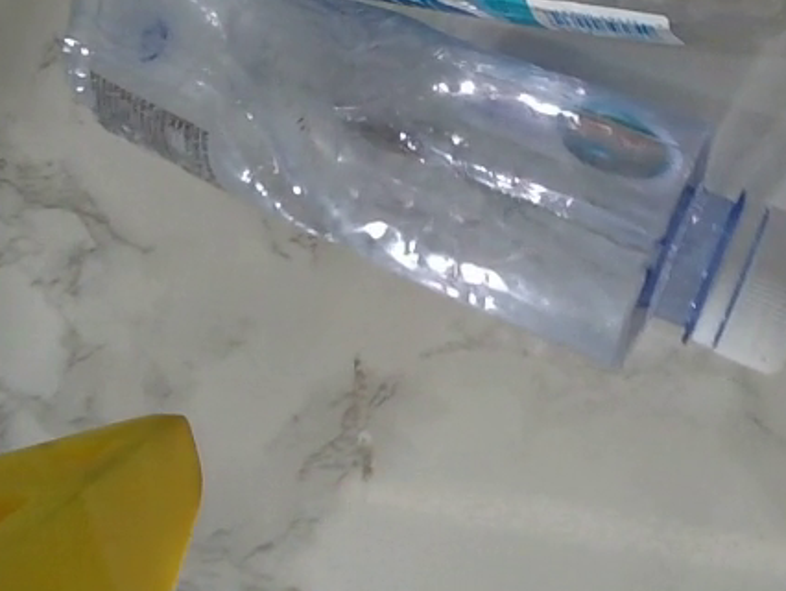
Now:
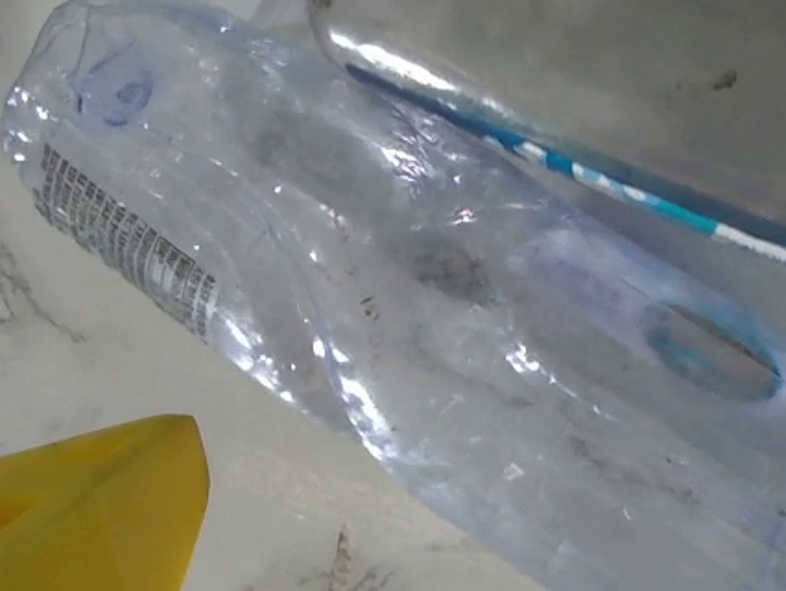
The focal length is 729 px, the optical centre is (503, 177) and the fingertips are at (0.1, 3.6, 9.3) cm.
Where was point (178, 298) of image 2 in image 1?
[190, 154]
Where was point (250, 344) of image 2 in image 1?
[245, 178]
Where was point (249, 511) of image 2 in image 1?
[287, 355]
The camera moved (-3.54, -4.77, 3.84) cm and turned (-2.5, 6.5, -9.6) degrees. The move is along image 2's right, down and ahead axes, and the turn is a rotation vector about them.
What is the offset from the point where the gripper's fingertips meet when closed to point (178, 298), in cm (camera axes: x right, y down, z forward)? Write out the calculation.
Same point in image 1: (190, 154)
Lens distortion: small
Corrected for the turn = (190, 154) rotated by (2.5, -6.5, 9.6) degrees = (97, 58)
Parallax in y = 58 - 298 = -240 px
Pixels from centre = 58 - 177 = -119 px
Depth = (focal length · move down - pixels from centre · move ahead) / parallax = (729 · (-4.77) - (-119) · 3.84) / (-240) = (-3477.33 - (-456.96)) / (-240) = -3020.37 / (-240) = 12.6 cm
Right of the camera = (x - centre x) · depth / focal length = (178 - 503) · 12.6 / 729 = -5.6 cm
Down from the camera = (y - centre y) · depth / focal length = (298 - 177) · 12.6 / 729 = 2.1 cm
From the fingertips = (right, down, depth) - fingertips = (-5.6, 2.1, 12.6) - (0.1, 3.6, 9.3) = (-5.7, -1.5, 3.3) cm
Between the fingers? no
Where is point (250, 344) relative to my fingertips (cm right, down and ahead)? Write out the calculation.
Same point in image 1: (245, 178)
Lens distortion: small
Corrected for the turn = (245, 178) rotated by (2.5, -6.5, 9.6) degrees = (154, 93)
Parallax in y = 93 - 344 = -251 px
Pixels from centre = 93 - 177 = -84 px
Depth = (focal length · move down - pixels from centre · move ahead) / parallax = (729 · (-4.77) - (-84) · 3.84) / (-251) = (-3477.33 - (-322.56)) / (-251) = -3154.77 / (-251) = 12.6 cm
Right of the camera = (x - centre x) · depth / focal length = (250 - 503) · 12.6 / 729 = -4.4 cm
Down from the camera = (y - centre y) · depth / focal length = (344 - 177) · 12.6 / 729 = 2.9 cm
From the fingertips = (right, down, depth) - fingertips = (-4.4, 2.9, 12.6) - (0.1, 3.6, 9.3) = (-4.5, -0.7, 3.3) cm
Between the fingers? no
